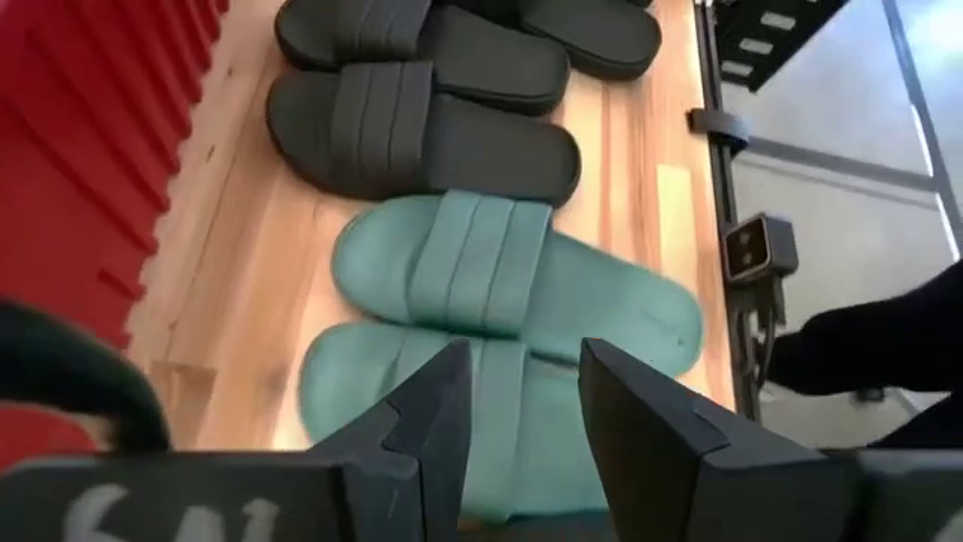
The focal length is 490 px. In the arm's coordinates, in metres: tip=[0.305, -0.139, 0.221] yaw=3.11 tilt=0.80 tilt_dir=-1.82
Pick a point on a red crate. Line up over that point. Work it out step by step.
Red crate: pixel (106, 59)
Spot straight below the gripper: (423, 450)
Offset right in the image ~ -0.183 m
Offset up in the image ~ 0.172 m
Image right, in the arm's axes = (cos(yaw), sin(yaw)) = (cos(3.11), sin(3.11)) = (-1.000, 0.032)
Image up, in the arm's axes = (-sin(yaw), cos(yaw)) = (-0.032, -1.000)
Move = offset right * image right + offset up * image up = -0.183 * (-1.000, 0.032) + 0.172 * (-0.032, -1.000) = (0.177, -0.178) m
Target = tip + move = (0.305, -0.139) + (0.177, -0.178) = (0.482, -0.317) m
Length of the move = sqrt(0.177**2 + (-0.178)**2) = 0.251 m
Already lined up (within 0.02 m)? 0.251 >= 0.02, so no
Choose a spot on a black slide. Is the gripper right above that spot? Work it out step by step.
Black slide: pixel (382, 140)
Spot straight below the gripper: (423, 450)
Offset right in the image ~ -0.044 m
Offset up in the image ~ 0.193 m
Image right, in the arm's axes = (cos(yaw), sin(yaw)) = (cos(3.11), sin(3.11)) = (-1.000, 0.032)
Image up, in the arm's axes = (-sin(yaw), cos(yaw)) = (-0.032, -1.000)
Move = offset right * image right + offset up * image up = -0.044 * (-1.000, 0.032) + 0.193 * (-0.032, -1.000) = (0.038, -0.194) m
Target = tip + move = (0.305, -0.139) + (0.038, -0.194) = (0.343, -0.333) m
Length of the move = sqrt(0.038**2 + (-0.194)**2) = 0.198 m
Lined up (within 0.02 m)? 0.198 >= 0.02, so no
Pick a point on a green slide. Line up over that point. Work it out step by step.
Green slide: pixel (453, 262)
Spot straight below the gripper: (423, 450)
Offset right in the image ~ 0.007 m
Offset up in the image ~ 0.105 m
Image right, in the arm's axes = (cos(yaw), sin(yaw)) = (cos(3.11), sin(3.11)) = (-1.000, 0.032)
Image up, in the arm's axes = (-sin(yaw), cos(yaw)) = (-0.032, -1.000)
Move = offset right * image right + offset up * image up = 0.007 * (-1.000, 0.032) + 0.105 * (-0.032, -1.000) = (-0.010, -0.105) m
Target = tip + move = (0.305, -0.139) + (-0.010, -0.105) = (0.295, -0.244) m
Length of the move = sqrt((-0.010)**2 + (-0.105)**2) = 0.105 m
Already lined up (within 0.02 m)? 0.105 >= 0.02, so no
